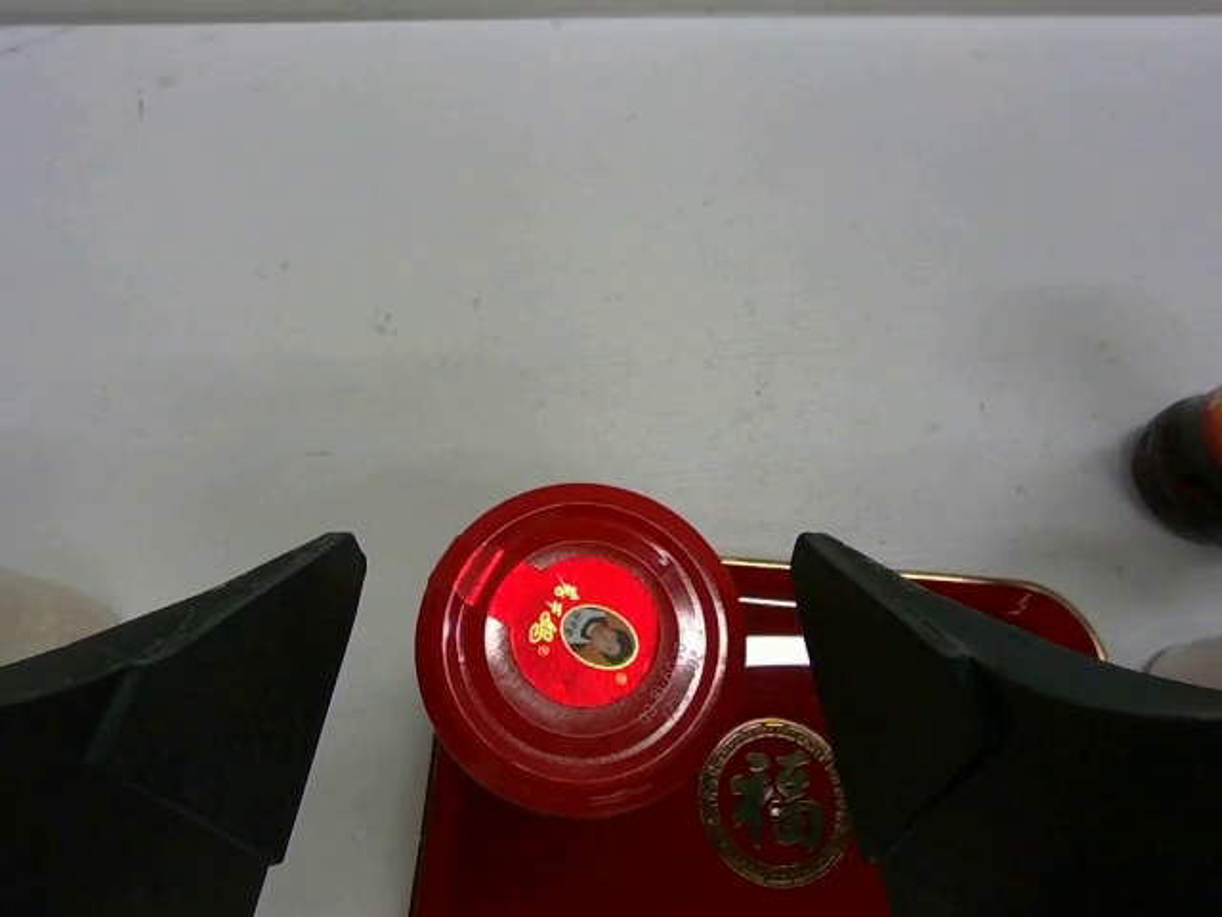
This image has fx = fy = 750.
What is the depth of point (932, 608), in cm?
10.0
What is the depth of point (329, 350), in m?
0.329
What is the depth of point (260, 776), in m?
0.108
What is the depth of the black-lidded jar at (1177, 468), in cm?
31.6
